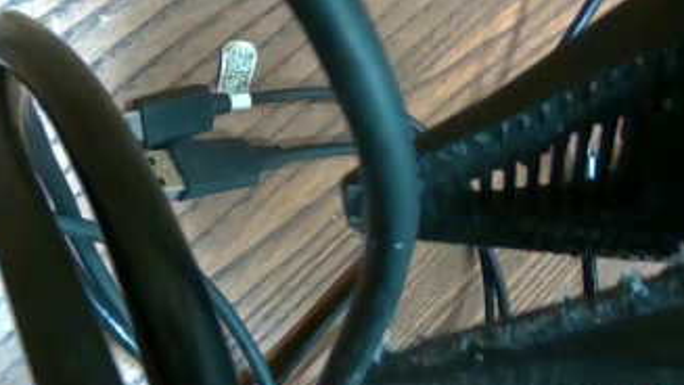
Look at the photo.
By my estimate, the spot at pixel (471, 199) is 13.9 centimeters from the camera.
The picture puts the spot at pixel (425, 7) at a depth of 24.2 centimeters.
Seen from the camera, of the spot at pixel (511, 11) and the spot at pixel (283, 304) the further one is the spot at pixel (511, 11).
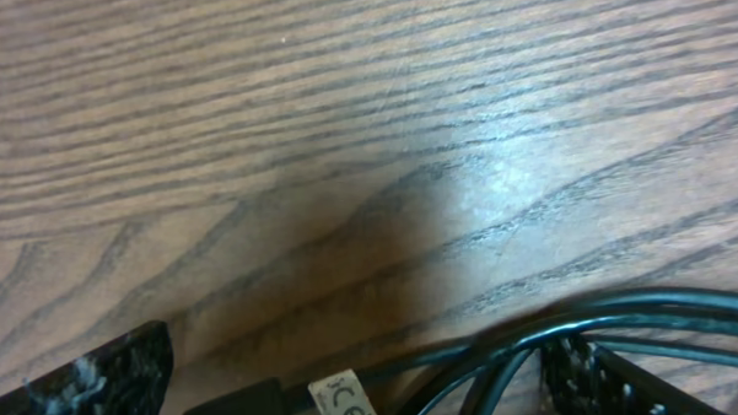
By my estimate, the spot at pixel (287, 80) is 10.9 centimeters from the camera.
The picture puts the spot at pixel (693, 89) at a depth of 9.9 centimeters.
